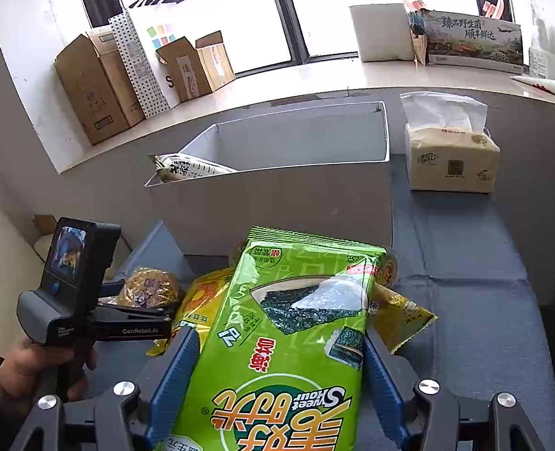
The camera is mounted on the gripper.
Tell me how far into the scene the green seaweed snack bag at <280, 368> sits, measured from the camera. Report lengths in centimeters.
9.6 centimeters
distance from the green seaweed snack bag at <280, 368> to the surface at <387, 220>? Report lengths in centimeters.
20.8 centimeters
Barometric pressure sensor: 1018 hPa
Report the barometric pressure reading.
1018 hPa
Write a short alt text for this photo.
A gripper holds a snack bag in front of an open bin on a cloth-covered table, with cardboard boxes on the windowsill behind.
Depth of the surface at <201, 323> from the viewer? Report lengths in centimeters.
24.5 centimeters
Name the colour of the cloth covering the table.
The cloth is dark blue.
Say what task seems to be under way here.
A gripper seems to be picking up snack packages, perhaps to put them in the open box.
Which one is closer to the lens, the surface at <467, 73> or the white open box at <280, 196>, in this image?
The white open box at <280, 196>
